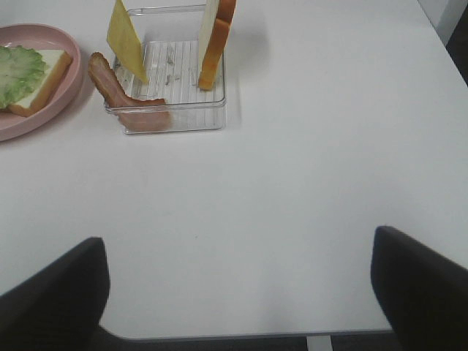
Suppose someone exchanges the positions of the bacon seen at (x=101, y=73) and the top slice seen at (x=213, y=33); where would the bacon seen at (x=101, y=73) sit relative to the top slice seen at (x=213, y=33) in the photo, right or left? Right.
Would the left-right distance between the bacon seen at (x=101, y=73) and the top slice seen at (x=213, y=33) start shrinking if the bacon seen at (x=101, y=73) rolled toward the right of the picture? Yes.
